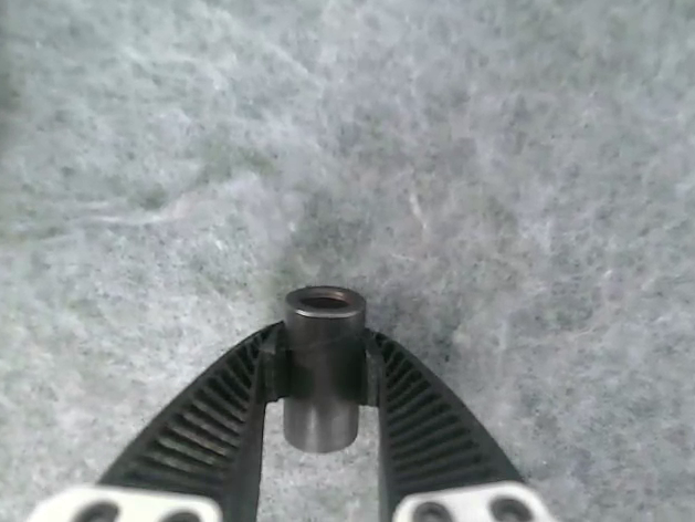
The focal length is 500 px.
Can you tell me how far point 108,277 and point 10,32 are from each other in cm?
5.7

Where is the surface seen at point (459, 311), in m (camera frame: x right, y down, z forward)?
(0.027, 0.012, 0.119)

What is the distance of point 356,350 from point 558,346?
0.049 meters

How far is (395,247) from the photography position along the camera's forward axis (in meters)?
0.116

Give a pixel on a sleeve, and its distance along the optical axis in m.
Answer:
(323,365), 0.109 m

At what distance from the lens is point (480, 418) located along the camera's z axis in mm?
124

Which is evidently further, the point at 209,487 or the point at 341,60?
the point at 341,60

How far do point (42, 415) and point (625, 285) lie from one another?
0.146 m

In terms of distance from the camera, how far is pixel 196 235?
118mm

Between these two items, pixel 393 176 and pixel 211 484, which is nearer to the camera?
pixel 211 484

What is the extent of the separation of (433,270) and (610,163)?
4.5 cm

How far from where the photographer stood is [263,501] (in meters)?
0.131

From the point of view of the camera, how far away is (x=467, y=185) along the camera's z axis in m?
0.112

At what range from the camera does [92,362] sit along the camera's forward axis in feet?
0.411

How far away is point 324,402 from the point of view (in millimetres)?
111

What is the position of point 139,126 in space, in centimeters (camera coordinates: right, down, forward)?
(-4.6, -3.0, 11.3)

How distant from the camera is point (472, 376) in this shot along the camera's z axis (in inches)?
4.78

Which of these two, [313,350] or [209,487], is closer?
[209,487]
